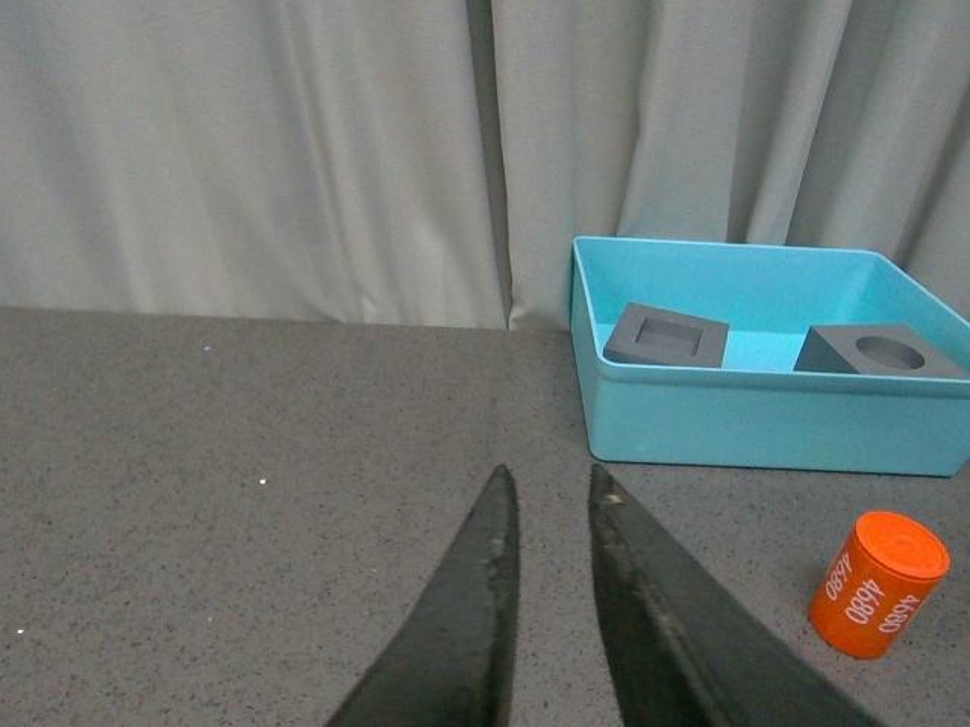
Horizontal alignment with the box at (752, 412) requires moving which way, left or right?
I'm going with right.
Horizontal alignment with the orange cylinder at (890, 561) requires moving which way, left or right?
I'm going with right.
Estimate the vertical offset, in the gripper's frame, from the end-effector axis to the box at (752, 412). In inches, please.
It's 7.2 in down.
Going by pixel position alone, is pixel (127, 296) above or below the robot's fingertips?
Pixel (127, 296) appears above the robot's fingertips in the shot.
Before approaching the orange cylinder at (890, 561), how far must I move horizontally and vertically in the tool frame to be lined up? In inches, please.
Move 8.2 in right and 7.1 in down.
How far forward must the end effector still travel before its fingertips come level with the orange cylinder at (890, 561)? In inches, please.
Roughly 5.8 in.
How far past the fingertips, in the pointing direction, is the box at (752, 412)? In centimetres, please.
29.3 cm forward.
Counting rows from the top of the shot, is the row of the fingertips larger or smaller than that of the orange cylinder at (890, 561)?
The row number is smaller for the fingertips.
